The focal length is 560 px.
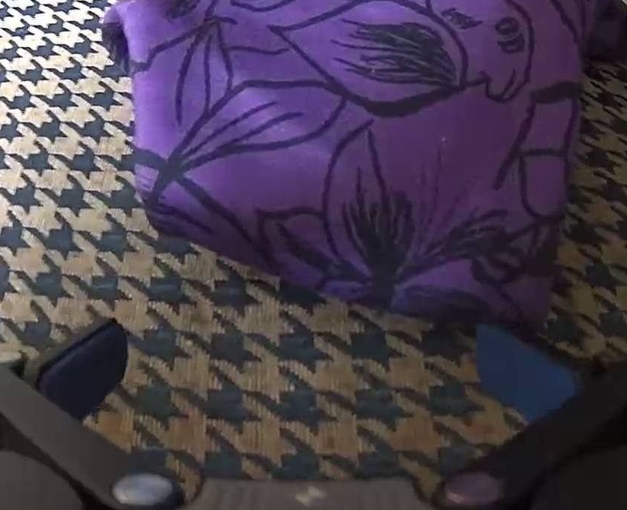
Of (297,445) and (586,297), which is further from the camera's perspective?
(586,297)

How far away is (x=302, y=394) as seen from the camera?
0.175 metres

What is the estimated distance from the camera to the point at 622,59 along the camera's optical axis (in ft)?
0.893

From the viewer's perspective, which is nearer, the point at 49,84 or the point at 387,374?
the point at 387,374

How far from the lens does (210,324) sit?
0.188 m

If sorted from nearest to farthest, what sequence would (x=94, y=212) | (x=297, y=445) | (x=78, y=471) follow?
(x=78, y=471), (x=297, y=445), (x=94, y=212)

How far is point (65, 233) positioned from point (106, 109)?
0.236 ft

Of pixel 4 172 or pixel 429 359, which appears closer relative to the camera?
pixel 429 359

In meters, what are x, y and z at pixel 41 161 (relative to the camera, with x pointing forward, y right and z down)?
(0.229, -0.123, -0.040)

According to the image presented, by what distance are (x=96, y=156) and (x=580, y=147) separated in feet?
0.726

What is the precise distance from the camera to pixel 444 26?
0.161 meters

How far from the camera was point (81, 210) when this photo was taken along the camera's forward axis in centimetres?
21.4

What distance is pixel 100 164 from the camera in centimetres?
22.7

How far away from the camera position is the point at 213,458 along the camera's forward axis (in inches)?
6.35

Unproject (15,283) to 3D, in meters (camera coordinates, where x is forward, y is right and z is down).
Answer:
(0.194, -0.114, 0.013)

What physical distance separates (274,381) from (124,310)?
0.059m

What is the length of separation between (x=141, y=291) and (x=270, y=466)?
7.8cm

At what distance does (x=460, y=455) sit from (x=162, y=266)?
0.122 m

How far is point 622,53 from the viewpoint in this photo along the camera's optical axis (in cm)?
26.7

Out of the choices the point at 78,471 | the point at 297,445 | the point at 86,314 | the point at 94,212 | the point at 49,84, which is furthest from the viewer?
the point at 49,84

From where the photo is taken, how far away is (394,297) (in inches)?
7.10

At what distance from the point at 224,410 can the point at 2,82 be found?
217 mm

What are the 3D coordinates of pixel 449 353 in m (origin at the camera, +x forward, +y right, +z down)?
(0.182, 0.045, 0.034)
